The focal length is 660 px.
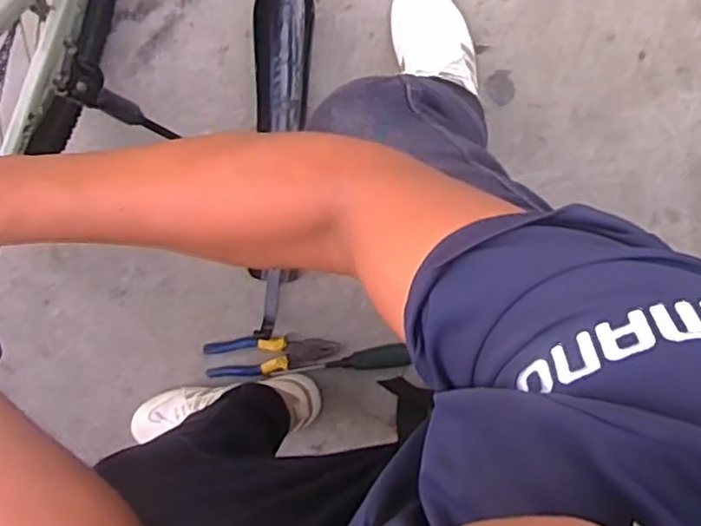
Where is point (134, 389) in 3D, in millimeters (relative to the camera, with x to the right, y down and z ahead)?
(-323, 188, 987)

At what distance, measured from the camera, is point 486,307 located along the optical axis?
0.256 meters

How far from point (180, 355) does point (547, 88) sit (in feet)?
2.117

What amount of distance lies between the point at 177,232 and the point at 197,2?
657mm

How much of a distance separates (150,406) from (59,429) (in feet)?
0.558

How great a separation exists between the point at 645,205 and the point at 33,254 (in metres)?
0.883

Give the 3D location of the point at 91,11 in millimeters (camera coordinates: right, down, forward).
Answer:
(-352, -341, 899)

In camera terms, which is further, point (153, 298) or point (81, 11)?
point (153, 298)

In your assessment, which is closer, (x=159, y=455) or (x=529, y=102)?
(x=159, y=455)

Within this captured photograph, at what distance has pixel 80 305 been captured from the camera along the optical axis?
98.4cm

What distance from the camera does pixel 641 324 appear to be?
0.201 metres

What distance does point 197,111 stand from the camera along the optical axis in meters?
0.955

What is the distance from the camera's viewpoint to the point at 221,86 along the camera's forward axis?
958 millimetres

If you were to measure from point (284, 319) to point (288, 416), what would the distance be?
0.476ft

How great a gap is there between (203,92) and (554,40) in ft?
1.639

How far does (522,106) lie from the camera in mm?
921

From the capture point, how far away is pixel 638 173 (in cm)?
90.7

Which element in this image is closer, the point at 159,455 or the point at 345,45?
the point at 159,455

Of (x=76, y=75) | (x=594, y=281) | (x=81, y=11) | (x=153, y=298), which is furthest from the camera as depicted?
(x=153, y=298)

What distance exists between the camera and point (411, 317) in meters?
0.289

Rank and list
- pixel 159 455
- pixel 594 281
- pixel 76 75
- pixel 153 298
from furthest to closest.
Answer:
pixel 153 298 > pixel 76 75 > pixel 159 455 > pixel 594 281

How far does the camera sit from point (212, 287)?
97.0 cm

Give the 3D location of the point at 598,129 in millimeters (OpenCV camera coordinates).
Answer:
(340, -183, 907)
